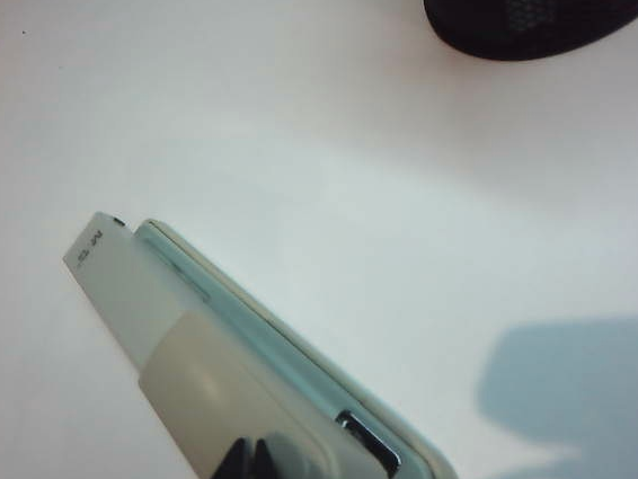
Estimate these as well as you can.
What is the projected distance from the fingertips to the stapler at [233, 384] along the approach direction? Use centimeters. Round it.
Approx. 2cm.
